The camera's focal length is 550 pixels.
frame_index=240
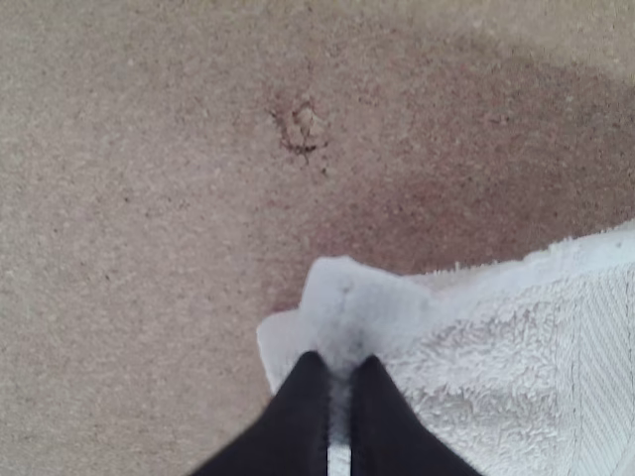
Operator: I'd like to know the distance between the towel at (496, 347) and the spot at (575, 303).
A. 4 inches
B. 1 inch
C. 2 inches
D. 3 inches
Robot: B
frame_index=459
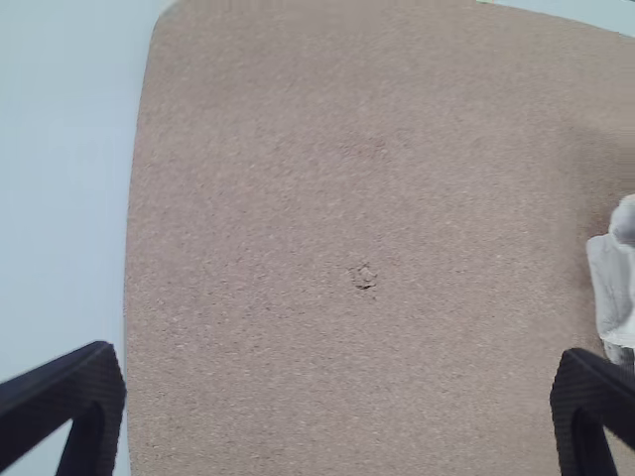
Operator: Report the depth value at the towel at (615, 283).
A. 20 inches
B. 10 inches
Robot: B
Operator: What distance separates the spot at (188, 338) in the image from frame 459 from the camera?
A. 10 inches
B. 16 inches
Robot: A
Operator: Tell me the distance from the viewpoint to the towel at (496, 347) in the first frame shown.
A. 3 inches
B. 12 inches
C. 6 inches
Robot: C
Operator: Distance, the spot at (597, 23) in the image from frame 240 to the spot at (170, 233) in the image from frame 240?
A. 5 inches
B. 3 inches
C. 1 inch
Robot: A
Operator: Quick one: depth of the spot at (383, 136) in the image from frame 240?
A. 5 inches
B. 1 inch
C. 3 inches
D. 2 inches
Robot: A
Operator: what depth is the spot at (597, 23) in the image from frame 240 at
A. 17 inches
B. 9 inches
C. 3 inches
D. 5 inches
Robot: D
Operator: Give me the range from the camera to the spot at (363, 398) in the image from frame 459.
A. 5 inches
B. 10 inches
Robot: B
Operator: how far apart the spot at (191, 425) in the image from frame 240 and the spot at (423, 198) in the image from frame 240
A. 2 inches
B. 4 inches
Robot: B
